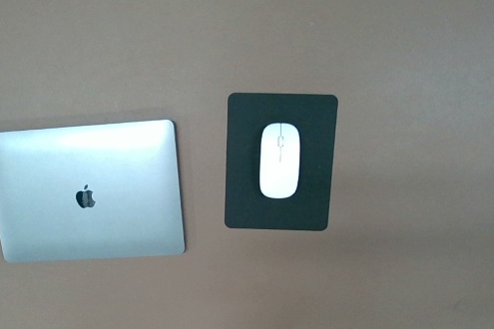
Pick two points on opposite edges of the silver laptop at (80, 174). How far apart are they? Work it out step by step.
True size: about 21.1 cm
Opposite edges: (77, 127), (87, 258)
Apparent size = sqrt((87 - 77)^2 + (258 - 127)^2) = 131 px
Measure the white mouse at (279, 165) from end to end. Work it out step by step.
True size: about 11.2 cm
Opposite edges: (279, 123), (279, 197)
Apparent size = 197 - 123 = 74 px
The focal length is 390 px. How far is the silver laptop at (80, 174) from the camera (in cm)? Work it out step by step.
Depth = focal length * true size / apparent size = 390 * 21.1 / 131 = 62.8 cm
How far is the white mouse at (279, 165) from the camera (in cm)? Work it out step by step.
Depth = focal length * true size / apparent size = 390 * 11.2 / 74 = 59.0 cm
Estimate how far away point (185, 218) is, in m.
0.625
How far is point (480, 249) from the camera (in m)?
0.619
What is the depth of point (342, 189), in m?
0.606
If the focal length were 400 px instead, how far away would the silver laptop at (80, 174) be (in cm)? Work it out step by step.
Depth = focal length * true size / apparent size = 400 * 21.1 / 131 = 64.4 cm
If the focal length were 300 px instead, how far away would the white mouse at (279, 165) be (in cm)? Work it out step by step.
Depth = focal length * true size / apparent size = 300 * 11.2 / 74 = 45.4 cm
